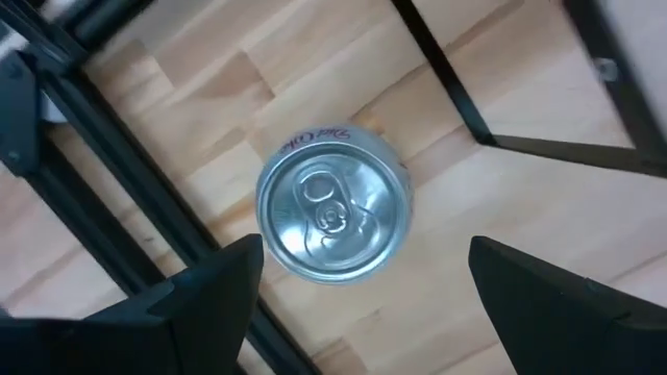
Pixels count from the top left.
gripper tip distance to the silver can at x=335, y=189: 0.025 m
